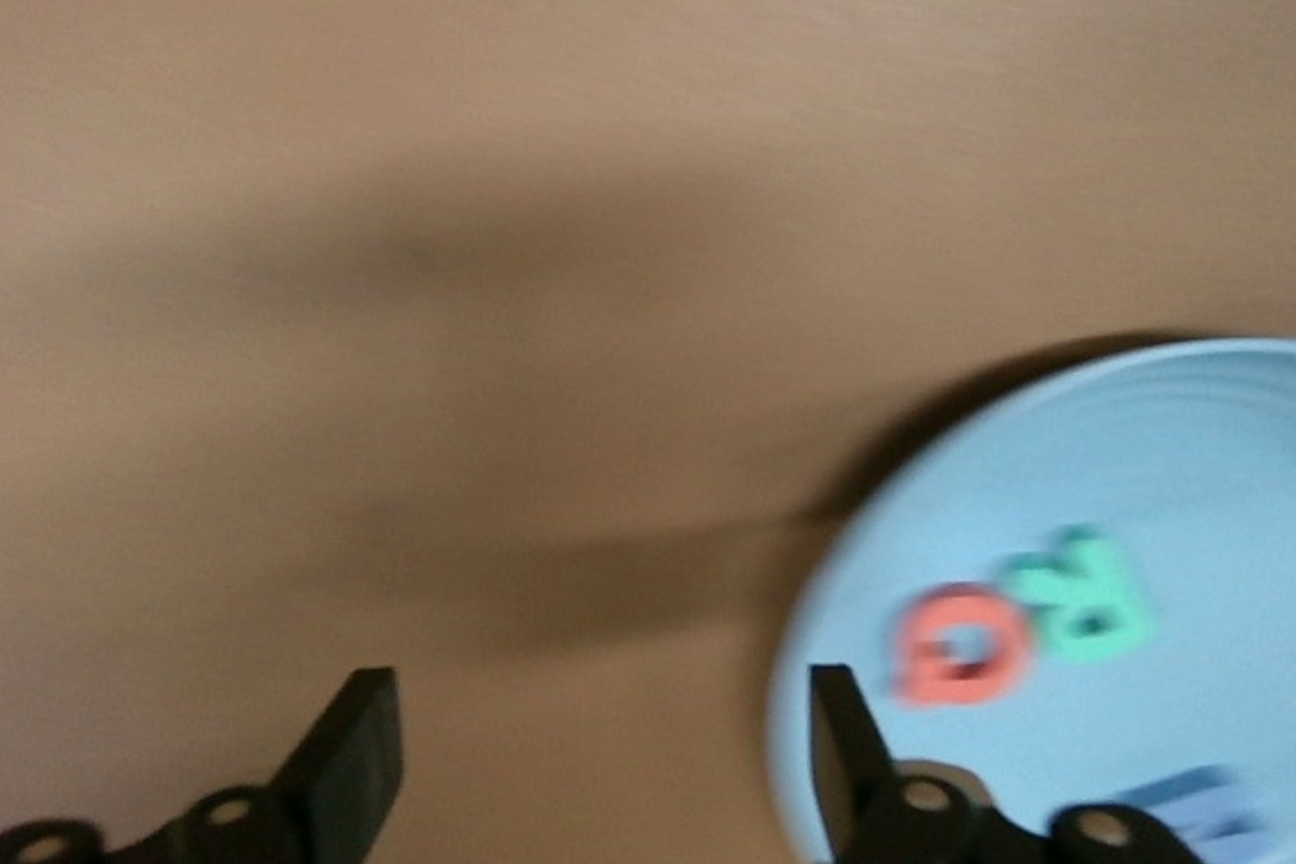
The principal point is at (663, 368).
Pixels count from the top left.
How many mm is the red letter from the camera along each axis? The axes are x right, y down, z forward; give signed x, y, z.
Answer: 72, 82, 232
